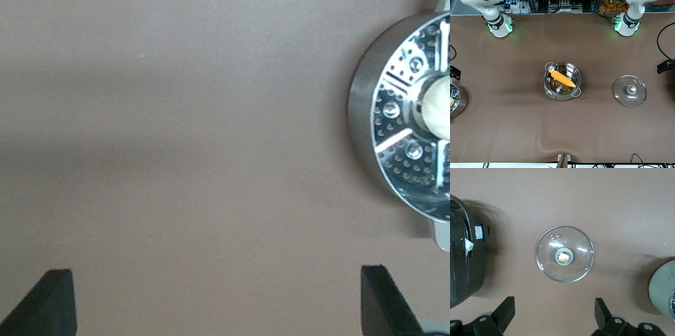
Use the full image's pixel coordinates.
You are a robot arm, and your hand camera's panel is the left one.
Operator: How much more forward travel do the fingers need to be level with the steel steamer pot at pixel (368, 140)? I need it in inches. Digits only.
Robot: 13.8
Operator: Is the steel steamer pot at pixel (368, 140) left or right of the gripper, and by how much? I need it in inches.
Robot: right: 5.4
